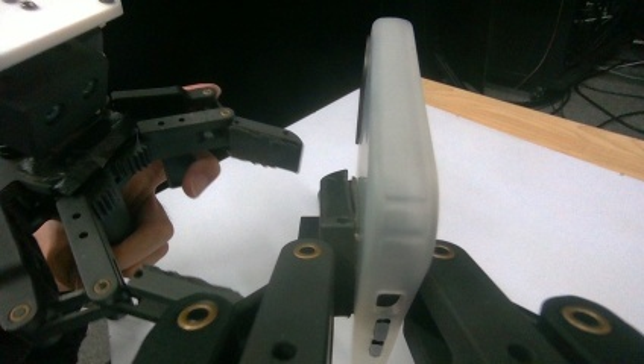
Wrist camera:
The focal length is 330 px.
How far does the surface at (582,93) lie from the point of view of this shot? 149.1 centimeters
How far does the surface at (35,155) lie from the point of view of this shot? 13.8 centimeters
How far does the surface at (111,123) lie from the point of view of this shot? 16.2 centimeters
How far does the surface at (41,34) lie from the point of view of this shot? 12.2 centimeters
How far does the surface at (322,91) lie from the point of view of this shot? 131.5 centimeters
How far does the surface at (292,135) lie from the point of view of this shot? 17.7 centimeters
